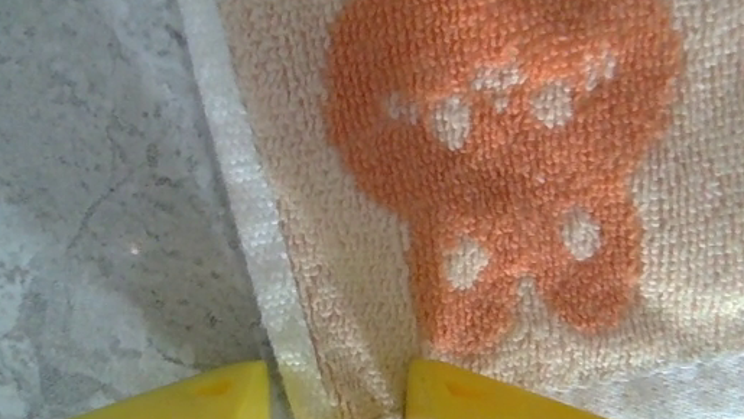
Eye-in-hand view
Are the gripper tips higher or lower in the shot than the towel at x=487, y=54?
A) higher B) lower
B
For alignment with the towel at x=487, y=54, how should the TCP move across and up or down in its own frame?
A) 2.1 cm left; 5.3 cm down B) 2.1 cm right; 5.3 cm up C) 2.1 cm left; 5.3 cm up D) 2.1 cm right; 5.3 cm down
B
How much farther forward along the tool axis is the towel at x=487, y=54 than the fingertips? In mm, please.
12 mm
